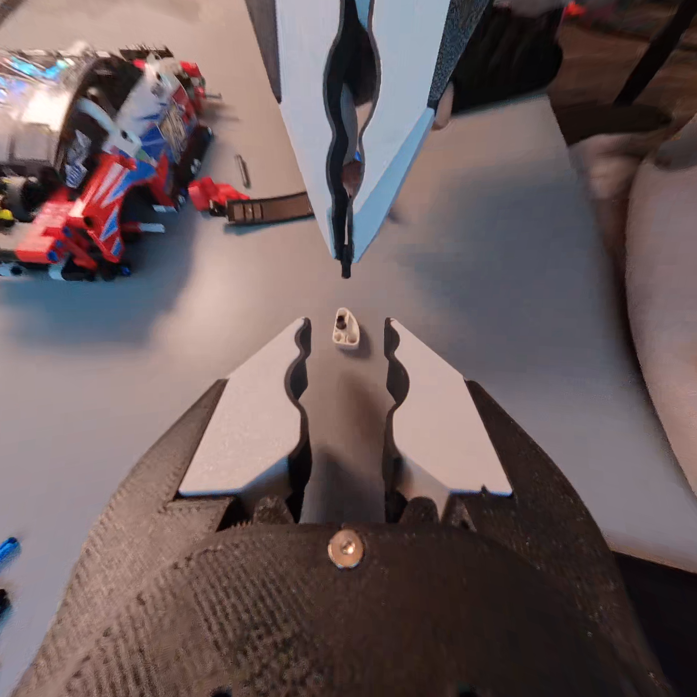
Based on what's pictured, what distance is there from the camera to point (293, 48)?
0.356 ft

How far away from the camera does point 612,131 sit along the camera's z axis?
0.325 m

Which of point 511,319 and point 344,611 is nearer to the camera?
point 344,611

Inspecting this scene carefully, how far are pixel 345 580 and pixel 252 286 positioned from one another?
178 millimetres

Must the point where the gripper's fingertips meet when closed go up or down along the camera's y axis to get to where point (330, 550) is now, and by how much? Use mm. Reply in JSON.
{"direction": "down", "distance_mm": 49}

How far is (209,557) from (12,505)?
0.586 ft

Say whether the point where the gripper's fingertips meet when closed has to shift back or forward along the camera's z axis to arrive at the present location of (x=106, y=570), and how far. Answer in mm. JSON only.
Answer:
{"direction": "back", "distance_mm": 102}

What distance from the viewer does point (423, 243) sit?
20.5cm

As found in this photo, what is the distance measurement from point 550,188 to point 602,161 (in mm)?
55

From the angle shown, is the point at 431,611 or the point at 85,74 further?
the point at 85,74

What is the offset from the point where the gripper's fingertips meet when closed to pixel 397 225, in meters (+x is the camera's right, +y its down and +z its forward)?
(0.036, -0.075, 0.059)

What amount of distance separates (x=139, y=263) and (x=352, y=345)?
161 mm

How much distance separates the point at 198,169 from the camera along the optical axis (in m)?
0.238

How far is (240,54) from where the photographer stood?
0.994ft

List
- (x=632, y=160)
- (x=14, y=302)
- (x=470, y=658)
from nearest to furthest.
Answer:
(x=470, y=658), (x=14, y=302), (x=632, y=160)

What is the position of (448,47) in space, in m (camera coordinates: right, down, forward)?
(0.033, -0.100, 0.097)

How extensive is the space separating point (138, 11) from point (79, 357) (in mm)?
445

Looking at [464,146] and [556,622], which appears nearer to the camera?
[556,622]

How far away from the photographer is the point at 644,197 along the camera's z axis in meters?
0.179

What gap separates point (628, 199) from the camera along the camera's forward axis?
0.674ft

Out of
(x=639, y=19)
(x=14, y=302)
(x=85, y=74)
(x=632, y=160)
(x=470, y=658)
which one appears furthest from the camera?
(x=639, y=19)

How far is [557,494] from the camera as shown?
0.062 metres

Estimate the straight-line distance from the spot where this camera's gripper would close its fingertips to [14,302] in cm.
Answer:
22.2

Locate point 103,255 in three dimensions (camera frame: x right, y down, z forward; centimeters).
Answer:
(-14.1, -5.4, 16.8)

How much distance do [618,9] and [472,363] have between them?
99.08 inches

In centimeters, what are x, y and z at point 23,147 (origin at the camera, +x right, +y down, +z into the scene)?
(-17.2, -10.7, 15.5)

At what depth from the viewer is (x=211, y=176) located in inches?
9.25
